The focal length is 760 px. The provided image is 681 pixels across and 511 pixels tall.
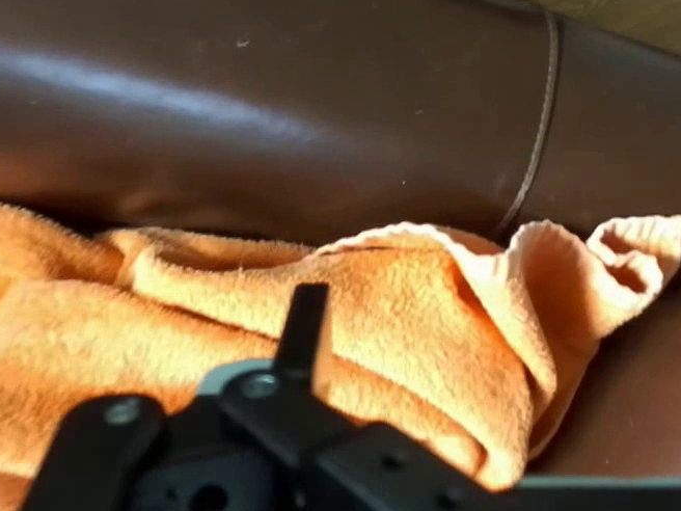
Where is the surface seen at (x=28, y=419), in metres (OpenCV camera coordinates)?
(-0.121, 0.064, 0.308)

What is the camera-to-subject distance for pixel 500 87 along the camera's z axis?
0.327 meters

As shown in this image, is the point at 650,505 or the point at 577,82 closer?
the point at 650,505

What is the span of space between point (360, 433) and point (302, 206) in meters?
0.254

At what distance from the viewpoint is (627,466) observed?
0.350 meters

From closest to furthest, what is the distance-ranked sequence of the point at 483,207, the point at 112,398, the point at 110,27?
the point at 112,398 → the point at 110,27 → the point at 483,207

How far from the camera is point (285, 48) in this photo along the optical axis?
0.994 ft

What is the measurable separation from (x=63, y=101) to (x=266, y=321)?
0.382 feet

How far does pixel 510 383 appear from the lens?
0.323 m

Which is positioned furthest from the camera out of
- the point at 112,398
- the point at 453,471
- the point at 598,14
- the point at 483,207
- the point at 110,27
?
the point at 598,14

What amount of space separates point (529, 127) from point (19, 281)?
0.815 feet

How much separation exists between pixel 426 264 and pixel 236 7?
0.127 metres

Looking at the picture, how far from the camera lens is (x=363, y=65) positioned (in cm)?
31.2

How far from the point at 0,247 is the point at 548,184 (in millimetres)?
259

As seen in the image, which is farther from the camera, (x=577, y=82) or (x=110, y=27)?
(x=577, y=82)

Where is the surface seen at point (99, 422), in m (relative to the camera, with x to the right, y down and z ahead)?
(-0.033, 0.023, 0.107)

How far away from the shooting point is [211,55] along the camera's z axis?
0.974 feet

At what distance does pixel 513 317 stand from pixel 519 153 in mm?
74

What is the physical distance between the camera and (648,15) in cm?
115.1

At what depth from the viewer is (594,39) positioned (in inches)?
13.74

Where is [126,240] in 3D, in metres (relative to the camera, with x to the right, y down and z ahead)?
(-0.104, -0.008, 0.377)

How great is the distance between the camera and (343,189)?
1.096 feet

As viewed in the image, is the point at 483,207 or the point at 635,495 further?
the point at 483,207
